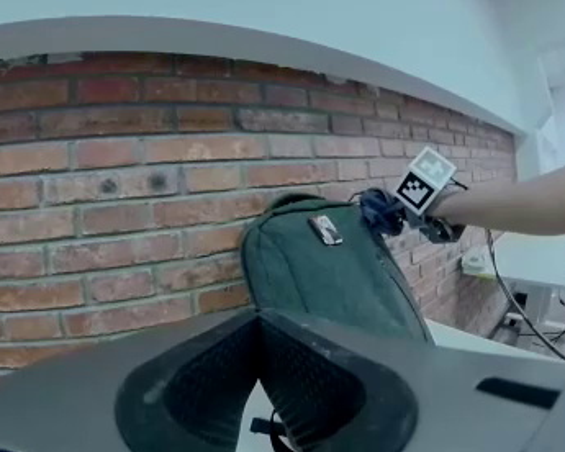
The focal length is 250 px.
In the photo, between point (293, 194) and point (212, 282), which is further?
point (293, 194)

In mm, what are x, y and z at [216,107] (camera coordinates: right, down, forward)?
(-123, -227, 426)

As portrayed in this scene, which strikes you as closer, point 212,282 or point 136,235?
point 136,235

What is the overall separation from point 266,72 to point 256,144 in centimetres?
16.8

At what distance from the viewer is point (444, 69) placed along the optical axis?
0.592m

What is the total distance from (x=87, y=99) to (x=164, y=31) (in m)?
0.181

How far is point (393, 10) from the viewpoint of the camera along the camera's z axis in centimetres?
45.5

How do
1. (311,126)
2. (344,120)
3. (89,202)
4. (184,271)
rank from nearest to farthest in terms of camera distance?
(89,202), (184,271), (311,126), (344,120)

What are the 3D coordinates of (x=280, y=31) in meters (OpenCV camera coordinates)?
(0.005, -0.310, 0.326)

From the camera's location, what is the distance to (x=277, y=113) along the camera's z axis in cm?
49.4

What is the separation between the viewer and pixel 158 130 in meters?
0.378

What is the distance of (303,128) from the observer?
530mm

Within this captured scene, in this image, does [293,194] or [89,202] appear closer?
[89,202]

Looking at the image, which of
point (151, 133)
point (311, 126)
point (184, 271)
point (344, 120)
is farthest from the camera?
point (344, 120)

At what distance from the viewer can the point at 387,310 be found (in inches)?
14.35

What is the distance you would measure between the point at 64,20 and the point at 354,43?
0.495 m

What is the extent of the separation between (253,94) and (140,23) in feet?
0.857

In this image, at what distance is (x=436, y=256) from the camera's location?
2.812ft

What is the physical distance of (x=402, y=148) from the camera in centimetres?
71.7

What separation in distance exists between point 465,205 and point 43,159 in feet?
2.288

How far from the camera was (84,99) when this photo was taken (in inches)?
12.01

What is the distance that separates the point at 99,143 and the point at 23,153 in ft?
0.444

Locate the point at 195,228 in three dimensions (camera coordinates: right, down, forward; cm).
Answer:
(-15.7, 0.7, 43.1)
